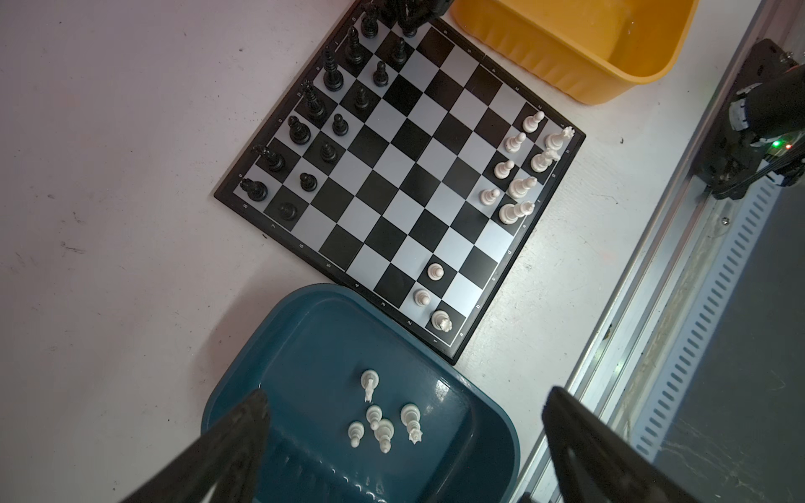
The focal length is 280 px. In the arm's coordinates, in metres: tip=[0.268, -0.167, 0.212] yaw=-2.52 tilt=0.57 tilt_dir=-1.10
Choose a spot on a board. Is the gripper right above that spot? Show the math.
Board: at (392, 213)
Where the gripper would land: (385, 330)
Gap right in the picture ≈ 0.009 m
Gap up in the picture ≈ 0.100 m
Picture right, in the arm's axes = (cos(yaw), sin(yaw)) = (cos(-2.52), sin(-2.52)) = (-0.813, -0.582)
Picture up, in the arm's axes = (-sin(yaw), cos(yaw)) = (0.582, -0.813)
Move = gap right · picture right + gap up · picture up = 0.009 · (-0.813, -0.582) + 0.100 · (0.582, -0.813) = (0.051, -0.087) m
Goal = tip + move = (0.268, -0.167) + (0.051, -0.087) = (0.319, -0.254) m
Distance to move = √(0.051² + (-0.087)²) = 0.101 m
Lined up (within 0.02 m)? 0.101 ≥ 0.02, so no
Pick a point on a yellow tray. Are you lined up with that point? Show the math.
Yellow tray: at (574, 51)
Where the gripper would land: (385, 330)
Gap right in the picture ≈ 0.183 m
Gap up in the picture ≈ 0.242 m
Picture right, in the arm's axes = (cos(yaw), sin(yaw)) = (cos(-2.52), sin(-2.52)) = (-0.813, -0.582)
Picture up, in the arm's axes = (-sin(yaw), cos(yaw)) = (0.582, -0.813)
Move = gap right · picture right + gap up · picture up = 0.183 · (-0.813, -0.582) + 0.242 · (0.582, -0.813) = (-0.008, -0.303) m
Goal = tip + move = (0.268, -0.167) + (-0.008, -0.303) = (0.260, -0.470) m
Distance to move = √((-0.008)² + (-0.303)²) = 0.303 m
Lined up (within 0.02 m)? 0.303 ≥ 0.02, so no
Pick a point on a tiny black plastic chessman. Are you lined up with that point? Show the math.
Tiny black plastic chessman: at (333, 77)
Where the gripper would land: (385, 330)
Gap right in the picture ≈ -0.049 m
Gap up in the picture ≈ 0.223 m
Picture right, in the arm's axes = (cos(yaw), sin(yaw)) = (cos(-2.52), sin(-2.52)) = (-0.813, -0.582)
Picture up, in the arm's axes = (-sin(yaw), cos(yaw)) = (0.582, -0.813)
Move = gap right · picture right + gap up · picture up = -0.049 · (-0.813, -0.582) + 0.223 · (0.582, -0.813) = (0.170, -0.153) m
Goal = tip + move = (0.268, -0.167) + (0.170, -0.153) = (0.438, -0.320) m
Distance to move = √(0.170² + (-0.153)²) = 0.229 m
Lined up (within 0.02 m)? 0.229 ≥ 0.02, so no
